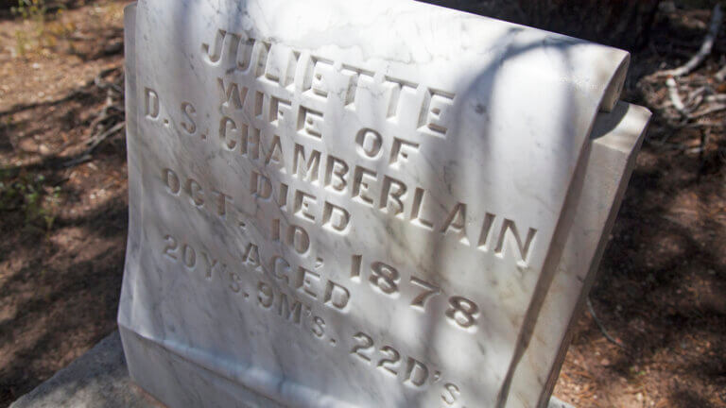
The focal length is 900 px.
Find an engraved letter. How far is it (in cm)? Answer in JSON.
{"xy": [436, 112], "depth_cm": 98.6}
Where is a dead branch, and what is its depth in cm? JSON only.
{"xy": [703, 46], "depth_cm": 203.3}
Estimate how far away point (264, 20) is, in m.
1.05
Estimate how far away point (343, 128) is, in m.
1.03
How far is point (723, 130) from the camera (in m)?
1.82
